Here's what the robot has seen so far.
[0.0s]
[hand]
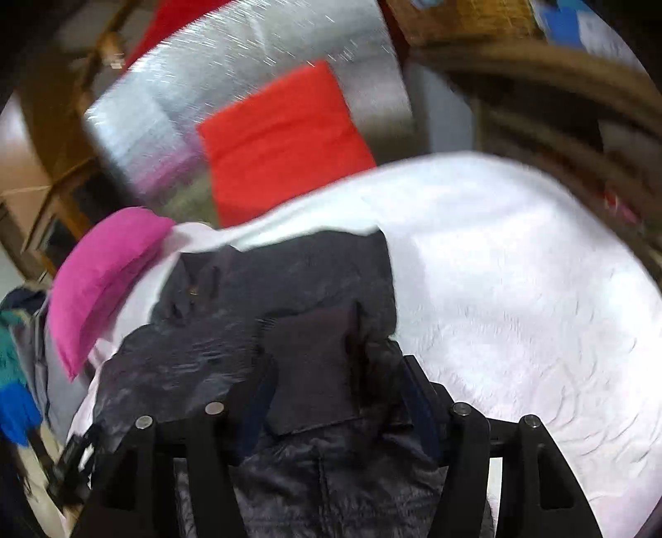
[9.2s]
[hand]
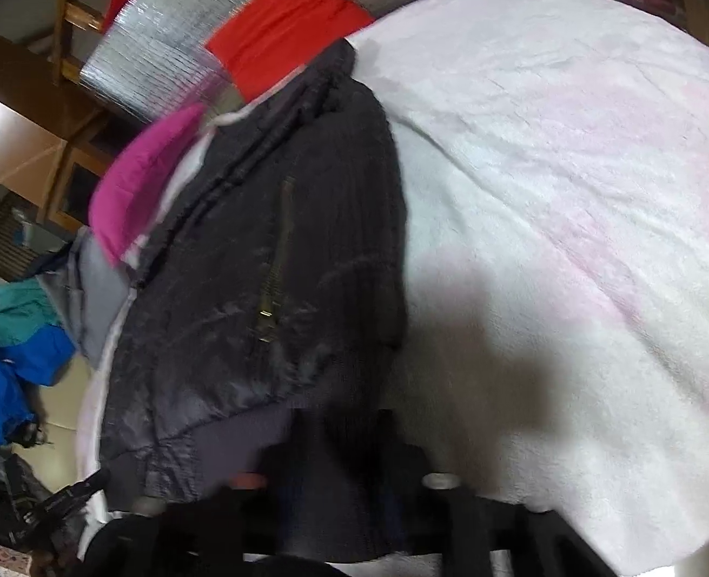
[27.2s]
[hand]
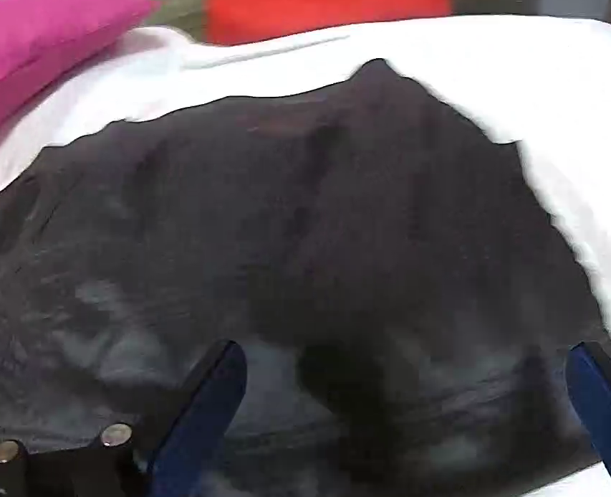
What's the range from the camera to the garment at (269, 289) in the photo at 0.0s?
28.1 centimetres, roughly.
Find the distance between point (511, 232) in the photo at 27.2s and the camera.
I'd estimate 17.4 centimetres.
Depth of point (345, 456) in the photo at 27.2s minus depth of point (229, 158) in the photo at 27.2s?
Something like -12.2 centimetres.
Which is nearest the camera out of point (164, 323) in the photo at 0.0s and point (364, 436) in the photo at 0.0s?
The closer one is point (364, 436) in the photo at 0.0s.
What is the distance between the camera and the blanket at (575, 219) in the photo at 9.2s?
Close to 12.6 centimetres.
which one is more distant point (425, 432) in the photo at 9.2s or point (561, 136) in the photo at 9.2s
Point (561, 136) in the photo at 9.2s is further away.
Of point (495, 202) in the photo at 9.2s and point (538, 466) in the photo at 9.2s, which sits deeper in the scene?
Point (495, 202) in the photo at 9.2s sits farther back.
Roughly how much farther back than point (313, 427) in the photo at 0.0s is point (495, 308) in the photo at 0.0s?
That's about 3.5 centimetres.
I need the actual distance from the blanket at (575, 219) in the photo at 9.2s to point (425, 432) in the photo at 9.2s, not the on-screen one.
Best guess: 11.6 centimetres.
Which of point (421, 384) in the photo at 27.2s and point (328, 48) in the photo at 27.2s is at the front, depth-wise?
Point (421, 384) in the photo at 27.2s, it seems.
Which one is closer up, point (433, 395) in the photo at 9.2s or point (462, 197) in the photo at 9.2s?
Point (433, 395) in the photo at 9.2s is closest.
